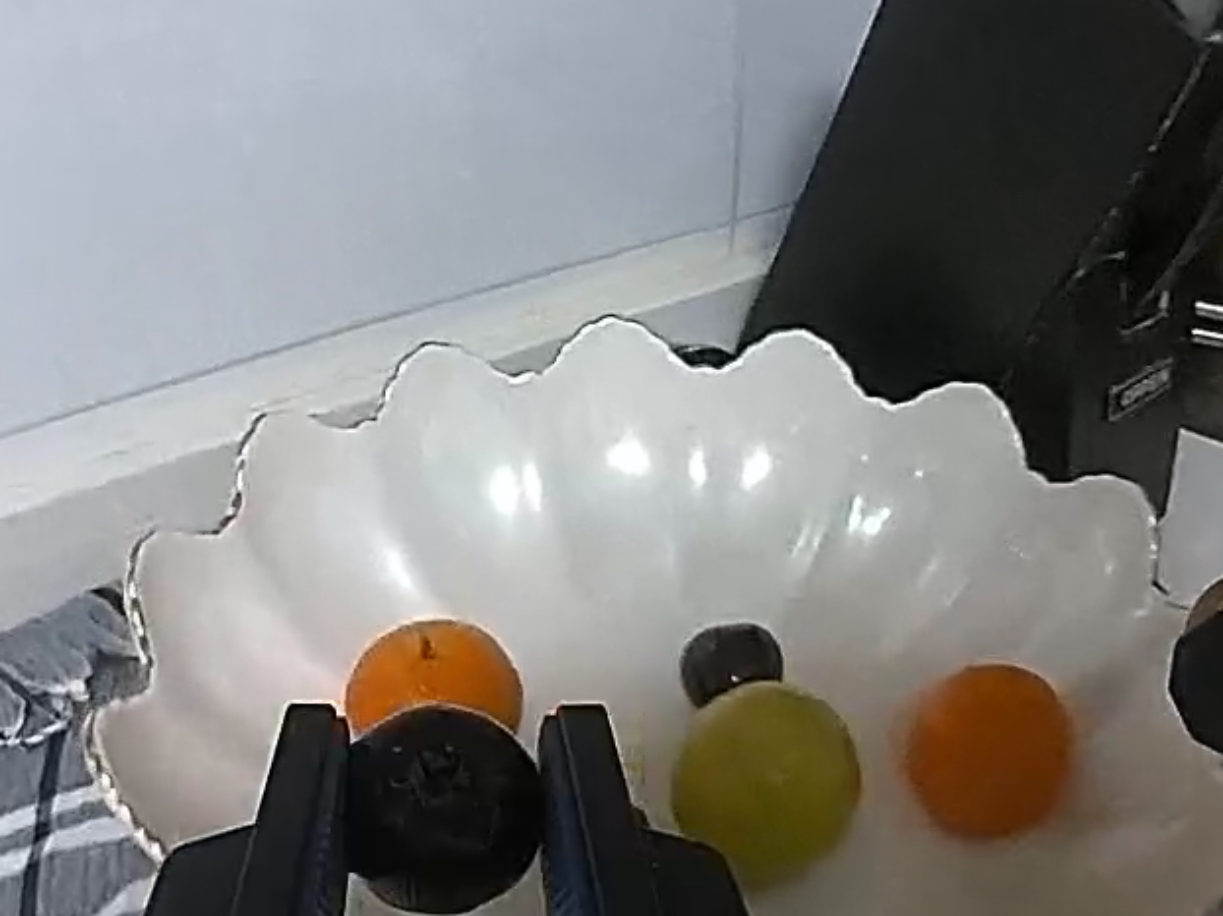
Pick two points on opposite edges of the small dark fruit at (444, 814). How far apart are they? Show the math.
Physical span ≈ 2.2 cm
Opposite edges: (444, 704), (444, 915)
Apparent span = 915 - 704 = 211 px
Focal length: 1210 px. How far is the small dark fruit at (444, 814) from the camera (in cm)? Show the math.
Depth = focal length * physical span / apparent span = 1210 * 2.2 / 211 = 12.6 cm
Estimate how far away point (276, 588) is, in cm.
33.0
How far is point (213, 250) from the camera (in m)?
0.375
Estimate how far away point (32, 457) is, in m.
0.369
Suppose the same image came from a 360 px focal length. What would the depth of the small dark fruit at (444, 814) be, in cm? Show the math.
Depth = focal length * physical span / apparent span = 360 * 2.2 / 211 = 3.8 cm
